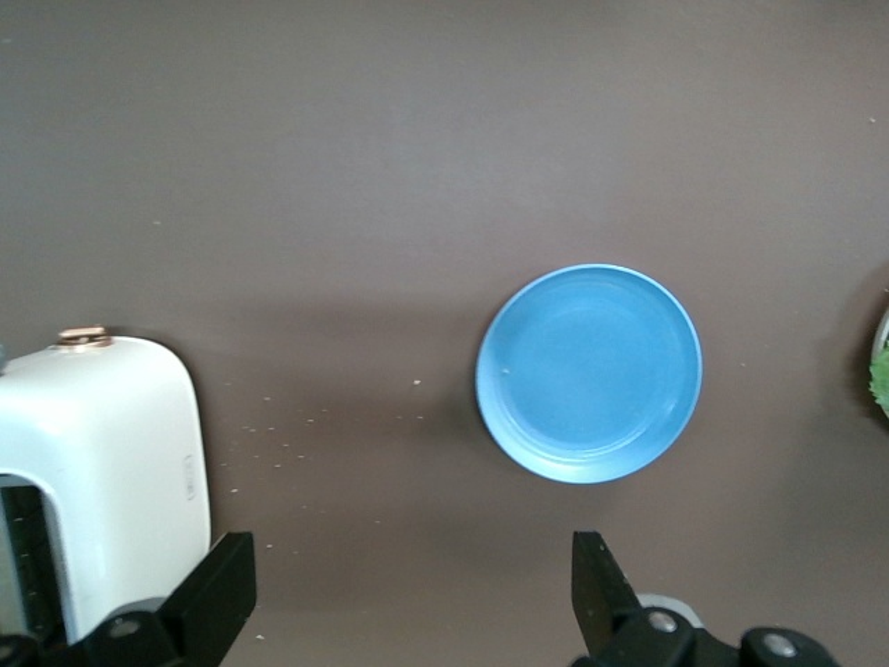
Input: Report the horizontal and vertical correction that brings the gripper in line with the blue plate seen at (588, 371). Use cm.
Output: right 13.6 centimeters, then up 0.5 centimeters
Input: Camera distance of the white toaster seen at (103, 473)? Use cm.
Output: 33.8 centimeters
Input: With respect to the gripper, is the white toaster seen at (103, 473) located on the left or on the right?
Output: left
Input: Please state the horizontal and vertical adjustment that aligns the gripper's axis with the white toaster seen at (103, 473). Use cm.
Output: left 20.9 centimeters, then down 3.8 centimeters
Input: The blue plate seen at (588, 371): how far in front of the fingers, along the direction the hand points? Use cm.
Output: 32.5 centimeters
